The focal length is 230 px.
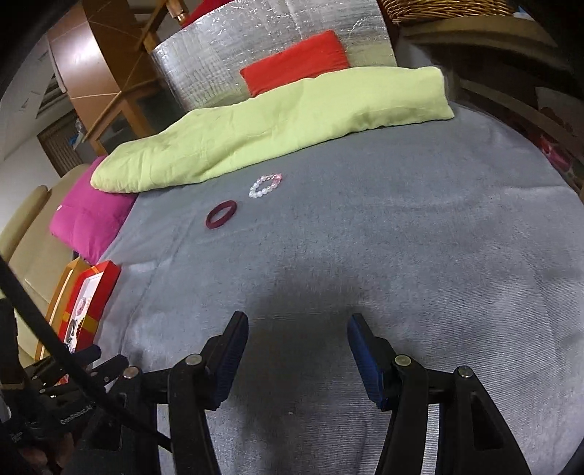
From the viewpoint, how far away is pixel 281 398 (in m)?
0.126

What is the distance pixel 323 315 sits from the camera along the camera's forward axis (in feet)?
0.510

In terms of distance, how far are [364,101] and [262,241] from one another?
290mm

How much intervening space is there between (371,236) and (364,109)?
0.825 feet

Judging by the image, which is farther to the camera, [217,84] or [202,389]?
[217,84]

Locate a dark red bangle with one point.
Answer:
[221,214]

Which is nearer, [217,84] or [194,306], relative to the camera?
[194,306]

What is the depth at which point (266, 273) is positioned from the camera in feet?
0.656

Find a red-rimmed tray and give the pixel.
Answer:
[95,292]

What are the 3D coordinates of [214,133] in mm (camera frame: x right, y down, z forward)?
(-161, -246, 374)

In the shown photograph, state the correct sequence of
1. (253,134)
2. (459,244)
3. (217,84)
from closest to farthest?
(459,244)
(253,134)
(217,84)

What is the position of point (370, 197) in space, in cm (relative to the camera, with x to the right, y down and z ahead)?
(7.7, -6.3, 21.9)

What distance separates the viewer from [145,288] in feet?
0.870

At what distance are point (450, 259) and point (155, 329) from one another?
294mm

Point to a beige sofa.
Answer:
(26, 234)

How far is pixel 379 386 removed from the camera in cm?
6.8

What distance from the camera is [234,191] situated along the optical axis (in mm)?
335

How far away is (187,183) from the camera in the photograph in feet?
1.445

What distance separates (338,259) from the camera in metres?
0.183

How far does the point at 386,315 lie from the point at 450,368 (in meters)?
0.058
